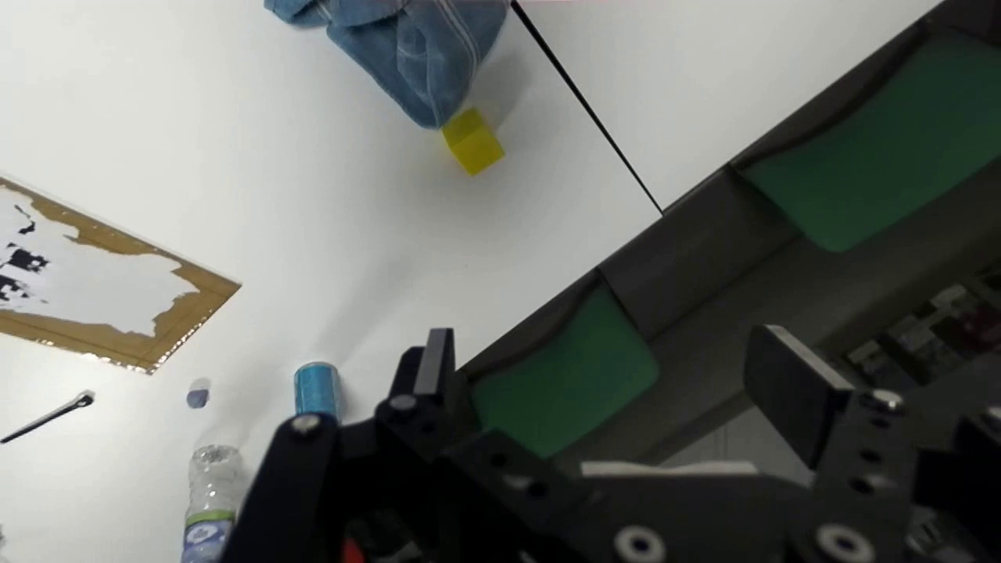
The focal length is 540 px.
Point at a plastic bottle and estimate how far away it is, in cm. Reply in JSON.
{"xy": [209, 500], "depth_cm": 84.5}
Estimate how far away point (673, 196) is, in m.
0.834
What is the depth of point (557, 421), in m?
1.261
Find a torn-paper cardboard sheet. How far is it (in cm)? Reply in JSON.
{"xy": [94, 274], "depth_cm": 62.5}
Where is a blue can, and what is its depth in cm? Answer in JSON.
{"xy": [316, 389], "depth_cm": 80.9}
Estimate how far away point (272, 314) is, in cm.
75.1
